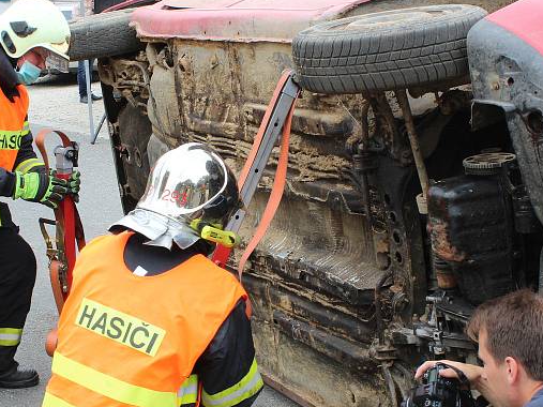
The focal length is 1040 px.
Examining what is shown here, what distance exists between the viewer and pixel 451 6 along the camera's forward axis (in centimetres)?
323

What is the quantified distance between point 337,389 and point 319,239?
59 cm

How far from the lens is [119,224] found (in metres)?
2.79

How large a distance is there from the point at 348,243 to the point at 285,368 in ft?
2.44

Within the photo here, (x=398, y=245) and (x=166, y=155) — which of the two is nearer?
(x=166, y=155)

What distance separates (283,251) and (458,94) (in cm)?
118

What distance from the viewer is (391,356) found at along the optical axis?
144 inches

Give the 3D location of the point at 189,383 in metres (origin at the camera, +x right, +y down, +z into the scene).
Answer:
(-0.22, 0.47, 2.71)

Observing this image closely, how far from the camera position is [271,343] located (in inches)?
176

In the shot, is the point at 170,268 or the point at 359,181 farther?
the point at 359,181

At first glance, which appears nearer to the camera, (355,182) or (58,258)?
(355,182)

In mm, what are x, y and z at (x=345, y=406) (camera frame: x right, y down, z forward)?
(285, 783, 4009)

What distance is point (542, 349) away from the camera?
233cm

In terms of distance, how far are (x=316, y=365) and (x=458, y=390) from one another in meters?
1.55

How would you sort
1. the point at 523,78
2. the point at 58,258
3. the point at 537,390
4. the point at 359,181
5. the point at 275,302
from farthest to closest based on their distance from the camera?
the point at 58,258, the point at 275,302, the point at 359,181, the point at 523,78, the point at 537,390

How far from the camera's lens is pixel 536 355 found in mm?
2329

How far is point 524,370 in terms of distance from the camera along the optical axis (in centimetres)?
234

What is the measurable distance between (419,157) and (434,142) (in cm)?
23

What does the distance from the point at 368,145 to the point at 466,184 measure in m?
0.61

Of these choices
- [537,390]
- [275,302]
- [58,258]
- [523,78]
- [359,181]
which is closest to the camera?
[537,390]

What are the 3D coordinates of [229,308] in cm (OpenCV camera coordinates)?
(-11, 27, 268)

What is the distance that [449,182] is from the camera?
9.97ft

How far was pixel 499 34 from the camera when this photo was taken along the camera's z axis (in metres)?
2.89
